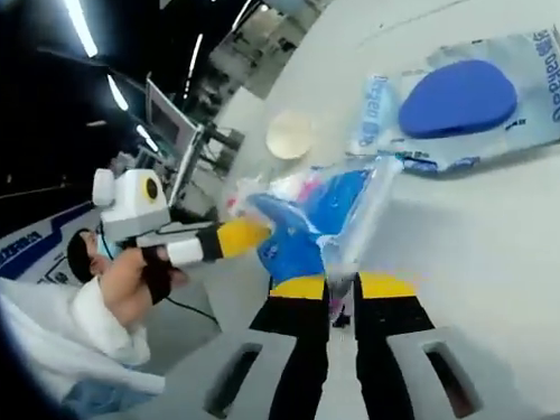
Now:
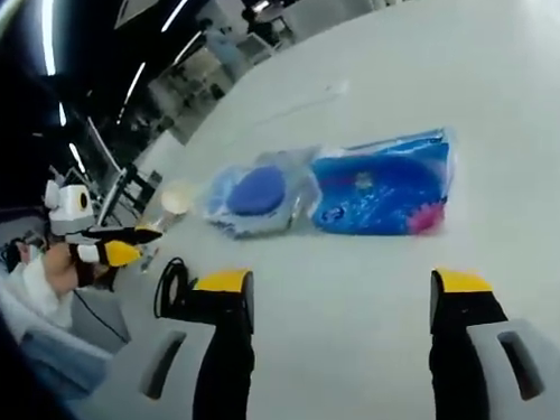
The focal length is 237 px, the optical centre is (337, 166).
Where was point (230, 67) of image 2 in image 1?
[296, 18]
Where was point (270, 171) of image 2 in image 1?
[472, 67]
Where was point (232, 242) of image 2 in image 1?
[432, 182]
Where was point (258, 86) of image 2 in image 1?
[357, 7]
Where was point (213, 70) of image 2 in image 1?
[275, 27]
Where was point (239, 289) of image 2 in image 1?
on the gripper
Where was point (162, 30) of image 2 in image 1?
out of view
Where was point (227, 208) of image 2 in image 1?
[399, 132]
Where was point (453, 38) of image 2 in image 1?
out of view
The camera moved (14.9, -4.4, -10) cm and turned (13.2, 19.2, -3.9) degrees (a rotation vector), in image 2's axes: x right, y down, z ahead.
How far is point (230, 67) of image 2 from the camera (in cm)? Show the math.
In image 1: (296, 18)
Lens distortion: too large to triangulate
Estimated depth ≈ 328.6 cm
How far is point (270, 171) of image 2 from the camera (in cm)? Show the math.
In image 1: (472, 67)
Lens distortion: too large to triangulate
Estimated depth ≈ 31.5 cm
